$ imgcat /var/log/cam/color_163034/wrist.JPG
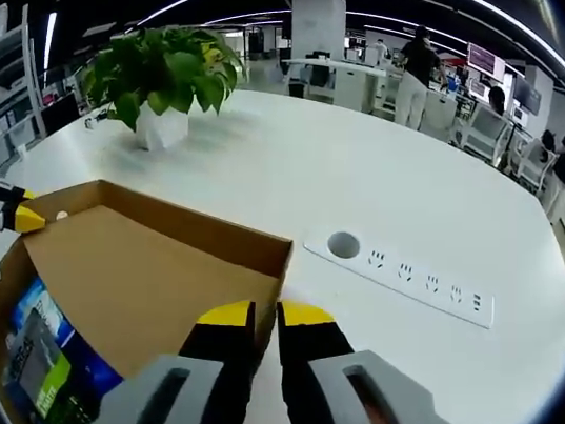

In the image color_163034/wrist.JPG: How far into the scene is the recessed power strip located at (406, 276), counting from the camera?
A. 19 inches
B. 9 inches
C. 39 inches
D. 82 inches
B.
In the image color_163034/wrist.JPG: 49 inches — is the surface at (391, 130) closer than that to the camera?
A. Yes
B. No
A.
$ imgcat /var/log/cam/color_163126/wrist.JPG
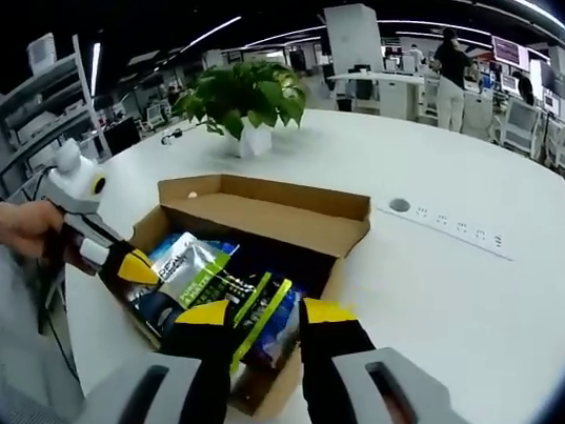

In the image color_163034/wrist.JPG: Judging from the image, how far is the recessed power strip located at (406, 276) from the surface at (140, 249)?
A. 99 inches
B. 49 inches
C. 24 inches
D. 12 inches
D.
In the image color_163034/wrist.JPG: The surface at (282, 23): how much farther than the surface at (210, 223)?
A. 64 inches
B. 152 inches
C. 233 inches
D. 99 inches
B.
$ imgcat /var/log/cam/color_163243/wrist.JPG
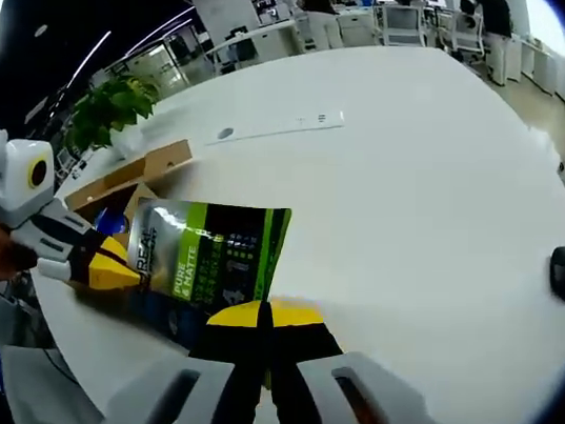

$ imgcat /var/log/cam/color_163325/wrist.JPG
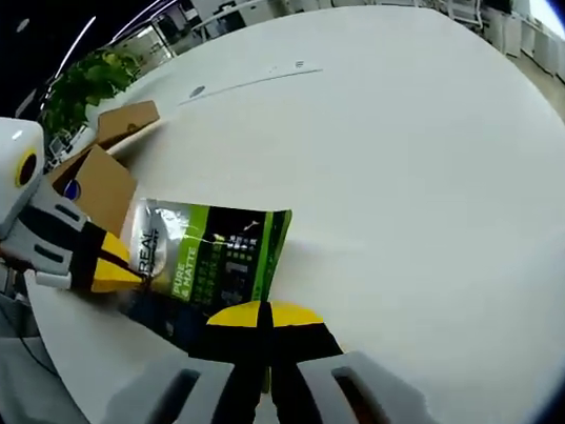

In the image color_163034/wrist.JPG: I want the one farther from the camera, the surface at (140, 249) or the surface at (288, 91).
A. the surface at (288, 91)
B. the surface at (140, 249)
A.
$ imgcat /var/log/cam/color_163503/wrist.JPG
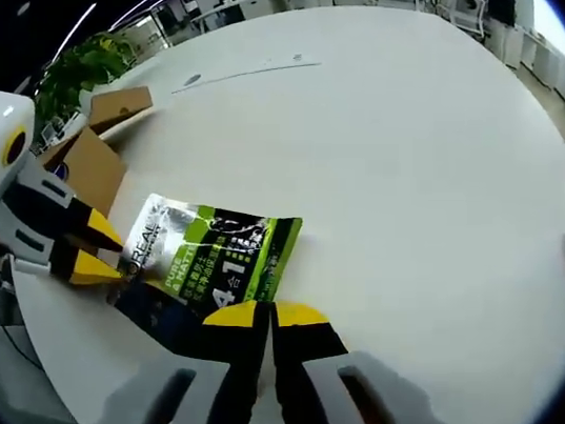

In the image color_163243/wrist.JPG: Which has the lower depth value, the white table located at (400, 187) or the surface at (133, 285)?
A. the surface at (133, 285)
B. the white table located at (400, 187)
A.
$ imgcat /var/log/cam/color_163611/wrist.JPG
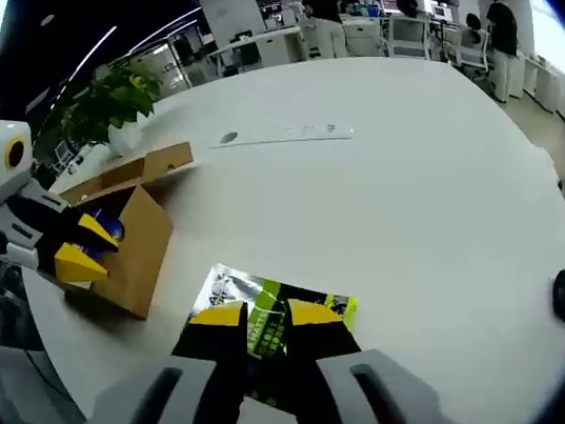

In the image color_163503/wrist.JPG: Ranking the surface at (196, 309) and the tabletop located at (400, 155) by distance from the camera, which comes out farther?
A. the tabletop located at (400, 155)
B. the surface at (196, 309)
A.
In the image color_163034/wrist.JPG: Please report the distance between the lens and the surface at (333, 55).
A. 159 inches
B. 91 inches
A.
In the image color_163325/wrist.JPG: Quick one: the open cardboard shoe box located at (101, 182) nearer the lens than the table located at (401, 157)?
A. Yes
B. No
B.
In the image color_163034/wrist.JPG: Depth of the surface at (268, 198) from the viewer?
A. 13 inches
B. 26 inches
A.
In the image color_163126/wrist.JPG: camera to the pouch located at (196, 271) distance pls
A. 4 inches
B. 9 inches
B.
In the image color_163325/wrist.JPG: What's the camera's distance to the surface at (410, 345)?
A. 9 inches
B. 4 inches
B.
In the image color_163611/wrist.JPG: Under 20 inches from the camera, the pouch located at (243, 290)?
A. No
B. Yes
B.
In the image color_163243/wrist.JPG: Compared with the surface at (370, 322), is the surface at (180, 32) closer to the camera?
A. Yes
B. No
B.
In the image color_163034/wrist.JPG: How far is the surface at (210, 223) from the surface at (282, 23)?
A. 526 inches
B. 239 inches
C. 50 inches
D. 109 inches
B.
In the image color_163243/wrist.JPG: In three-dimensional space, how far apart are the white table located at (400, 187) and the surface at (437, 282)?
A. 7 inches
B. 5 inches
B.
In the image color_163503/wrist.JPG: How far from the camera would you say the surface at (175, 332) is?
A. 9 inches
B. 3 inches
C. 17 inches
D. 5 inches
D.
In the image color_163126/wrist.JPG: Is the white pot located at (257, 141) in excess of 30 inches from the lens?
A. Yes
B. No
B.
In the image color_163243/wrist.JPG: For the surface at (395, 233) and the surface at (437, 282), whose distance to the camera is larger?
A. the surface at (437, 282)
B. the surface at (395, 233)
B.
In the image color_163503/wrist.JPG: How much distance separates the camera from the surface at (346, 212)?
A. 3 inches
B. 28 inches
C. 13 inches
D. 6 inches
D.
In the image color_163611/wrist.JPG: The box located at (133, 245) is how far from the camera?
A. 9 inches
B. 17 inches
A.
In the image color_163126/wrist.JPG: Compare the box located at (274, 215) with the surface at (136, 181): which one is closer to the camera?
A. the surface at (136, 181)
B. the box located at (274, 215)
B.
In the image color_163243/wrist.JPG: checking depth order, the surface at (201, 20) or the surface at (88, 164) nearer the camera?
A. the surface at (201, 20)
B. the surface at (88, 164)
B.
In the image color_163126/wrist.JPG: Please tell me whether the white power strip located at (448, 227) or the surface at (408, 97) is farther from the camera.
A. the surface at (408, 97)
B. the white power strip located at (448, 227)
A.
